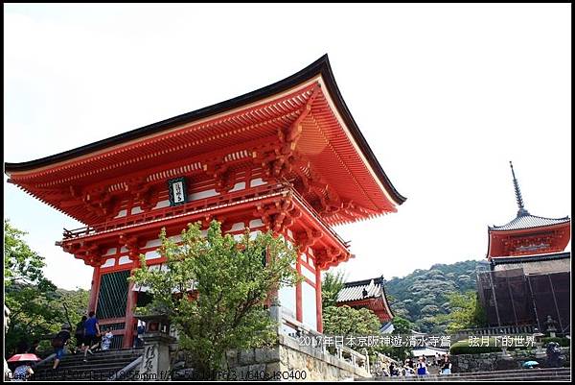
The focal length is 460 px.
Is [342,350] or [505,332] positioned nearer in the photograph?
[342,350]

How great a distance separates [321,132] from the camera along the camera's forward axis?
54.5 ft

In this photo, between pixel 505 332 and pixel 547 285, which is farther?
pixel 547 285

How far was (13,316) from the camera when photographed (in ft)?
63.9

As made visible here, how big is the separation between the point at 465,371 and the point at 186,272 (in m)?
13.1

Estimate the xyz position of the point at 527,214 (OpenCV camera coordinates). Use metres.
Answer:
(24.23, 2.22, 46.69)

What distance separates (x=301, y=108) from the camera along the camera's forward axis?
15102 millimetres

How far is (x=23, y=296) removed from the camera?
792 inches

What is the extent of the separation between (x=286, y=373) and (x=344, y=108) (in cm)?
887

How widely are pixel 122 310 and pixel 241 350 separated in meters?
7.42

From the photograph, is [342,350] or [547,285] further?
[547,285]

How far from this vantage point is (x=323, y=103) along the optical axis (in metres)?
15.1

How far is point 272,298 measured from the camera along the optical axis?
13.1 metres

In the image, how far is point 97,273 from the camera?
743 inches

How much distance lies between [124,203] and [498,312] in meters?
24.9

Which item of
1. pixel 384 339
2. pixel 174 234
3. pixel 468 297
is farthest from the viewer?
pixel 468 297

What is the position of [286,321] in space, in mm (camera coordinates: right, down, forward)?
(-45, 4013, 14453)

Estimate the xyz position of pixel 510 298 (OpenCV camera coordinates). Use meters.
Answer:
(15.00, 7.10, 31.14)

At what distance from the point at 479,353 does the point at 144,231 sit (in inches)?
550

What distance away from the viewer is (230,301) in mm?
10641

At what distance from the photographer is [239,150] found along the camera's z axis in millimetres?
17141

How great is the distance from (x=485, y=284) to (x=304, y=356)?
2366 cm

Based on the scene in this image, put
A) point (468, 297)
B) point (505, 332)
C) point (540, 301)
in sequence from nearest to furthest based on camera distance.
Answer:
point (505, 332) < point (540, 301) < point (468, 297)
